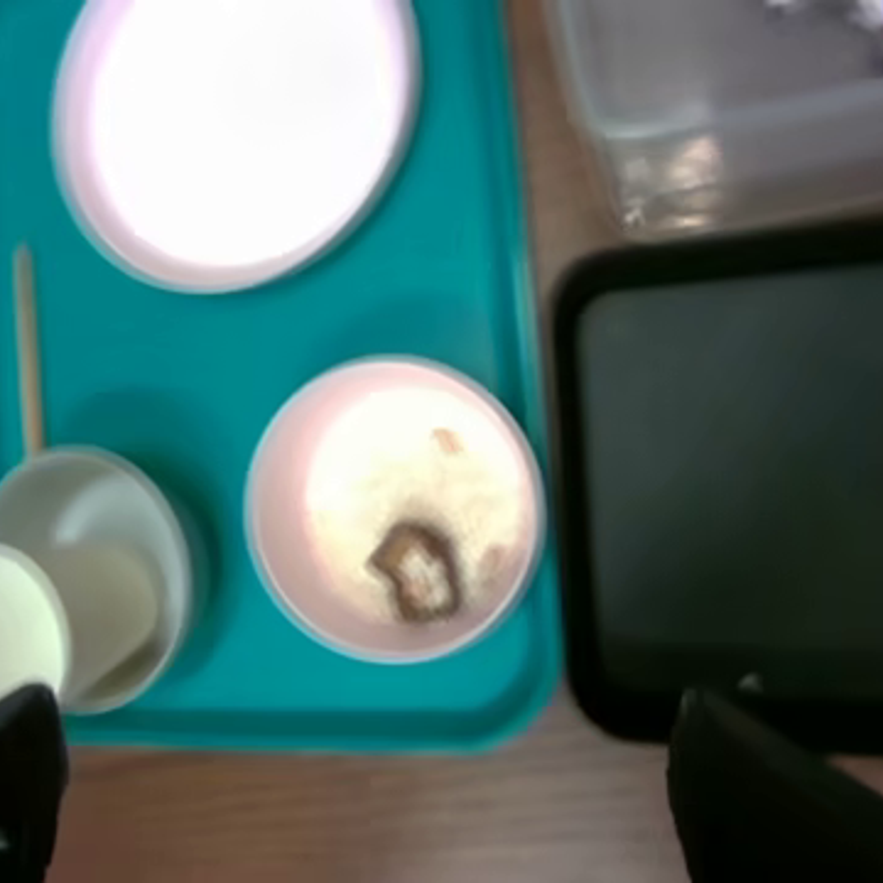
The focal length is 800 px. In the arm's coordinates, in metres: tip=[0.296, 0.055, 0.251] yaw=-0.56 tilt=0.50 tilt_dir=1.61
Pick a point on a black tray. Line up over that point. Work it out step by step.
Black tray: pixel (857, 391)
Spot straight below the gripper: (534, 521)
Error right in the picture ≈ 0.119 m
Error up in the picture ≈ 0.050 m
Picture right, in the arm's axes = (cos(yaw), sin(yaw)) = (cos(-0.56), sin(-0.56)) = (0.847, -0.531)
Picture up, in the arm's axes = (-sin(yaw), cos(yaw)) = (0.531, 0.847)
Move = error right × picture right + error up × picture up = 0.119 × (0.847, -0.531) + 0.050 × (0.531, 0.847) = (0.127, -0.021) m
Goal = tip + move = (0.296, 0.055) + (0.127, -0.021) = (0.423, 0.034) m
Length of the move = √(0.127² + (-0.021)²) = 0.129 m
Lined up before the move (within 0.02 m)? 0.129 ≥ 0.02, so no
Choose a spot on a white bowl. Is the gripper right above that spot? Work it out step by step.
White bowl: pixel (383, 403)
Spot straight below the gripper: (534, 521)
Error right in the picture ≈ -0.066 m
Error up in the picture ≈ 0.045 m
Picture right, in the arm's axes = (cos(yaw), sin(yaw)) = (cos(-0.56), sin(-0.56)) = (0.847, -0.531)
Picture up, in the arm's axes = (-sin(yaw), cos(yaw)) = (0.531, 0.847)
Move = error right × picture right + error up × picture up = -0.066 × (0.847, -0.531) + 0.045 × (0.531, 0.847) = (-0.032, 0.073) m
Goal = tip + move = (0.296, 0.055) + (-0.032, 0.073) = (0.264, 0.128) m
Length of the move = √((-0.032)² + 0.073²) = 0.080 m
Lined up (within 0.02 m)? 0.080 ≥ 0.02, so no
